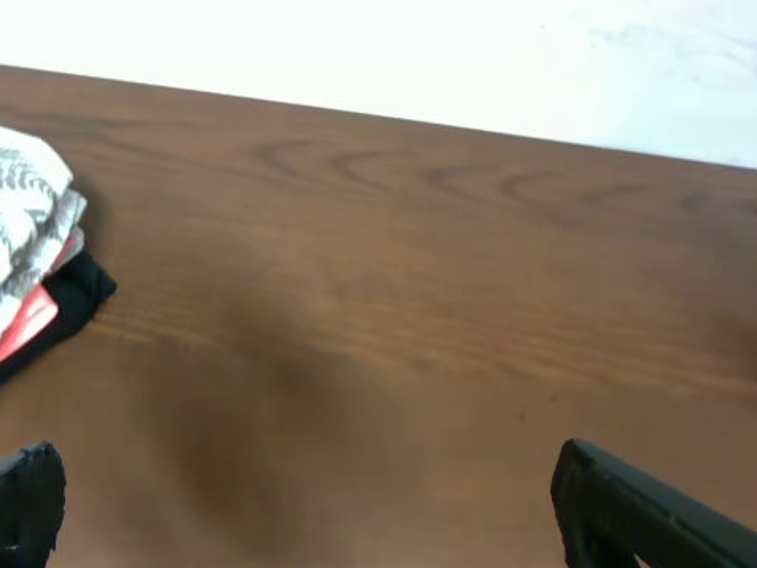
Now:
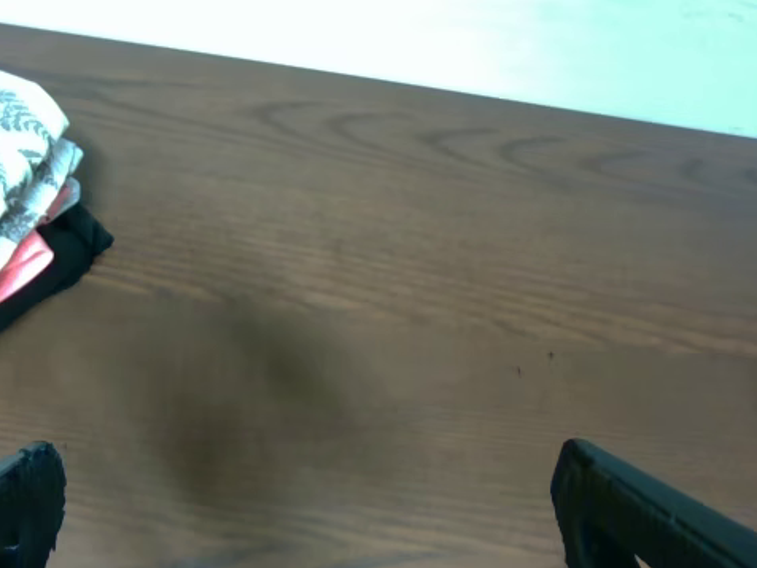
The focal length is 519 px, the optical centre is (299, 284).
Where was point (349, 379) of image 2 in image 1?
[353, 427]
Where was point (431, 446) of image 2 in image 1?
[436, 496]
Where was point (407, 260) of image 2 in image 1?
[410, 302]
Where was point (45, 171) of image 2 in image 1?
[50, 225]
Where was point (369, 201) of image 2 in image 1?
[371, 241]
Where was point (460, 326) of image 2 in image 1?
[463, 371]
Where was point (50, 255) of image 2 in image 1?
[54, 309]
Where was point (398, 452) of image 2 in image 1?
[403, 503]
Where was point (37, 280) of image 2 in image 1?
[41, 334]
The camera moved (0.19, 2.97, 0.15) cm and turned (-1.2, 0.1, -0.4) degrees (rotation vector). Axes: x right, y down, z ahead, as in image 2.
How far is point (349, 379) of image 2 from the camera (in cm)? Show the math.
Same point in image 1: (353, 427)
Lens distortion: small
Without the rotation = (353, 427) rotated by (1.2, -0.1, 0.4) degrees = (351, 416)
Disparity in y = 416 - 379 = 37 px
Pixels from centre = 416 - 284 = 132 px
Depth = (focal length × move down - pixels from centre × move ahead) / disparity = (519 × 2.97 - 132 × 0.15) / 37 = (1541.43 - 19.8) / 37 = 1521.63 / 37 = 41.1 cm
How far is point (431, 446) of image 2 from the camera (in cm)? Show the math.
Same point in image 1: (436, 496)
Lens distortion: small
Without the rotation = (436, 496) rotated by (1.2, -0.1, 0.4) degrees = (432, 484)
Disparity in y = 484 - 446 = 38 px
Pixels from centre = 484 - 284 = 200 px
Depth = (focal length × move down - pixels from centre × move ahead) / disparity = (519 × 2.97 - 200 × 0.15) / 38 = (1541.43 - 30) / 38 = 1511.43 / 38 = 39.8 cm
